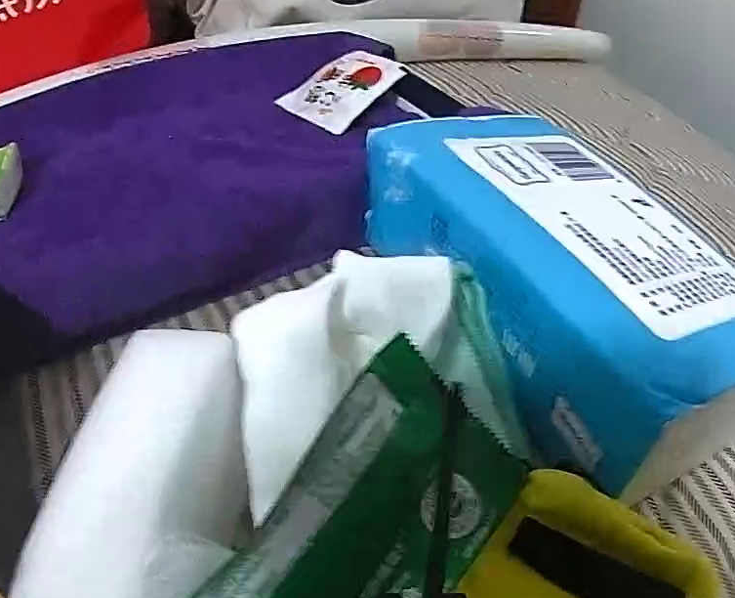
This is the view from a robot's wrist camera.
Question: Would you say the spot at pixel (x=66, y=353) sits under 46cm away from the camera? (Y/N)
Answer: Y

